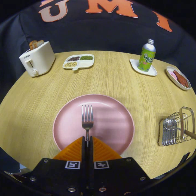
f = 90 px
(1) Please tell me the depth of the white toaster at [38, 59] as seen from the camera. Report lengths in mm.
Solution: Roughly 310 millimeters
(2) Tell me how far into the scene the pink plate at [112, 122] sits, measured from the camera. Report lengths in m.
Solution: Roughly 0.229 meters
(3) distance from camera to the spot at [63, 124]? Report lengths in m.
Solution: Roughly 0.220 meters
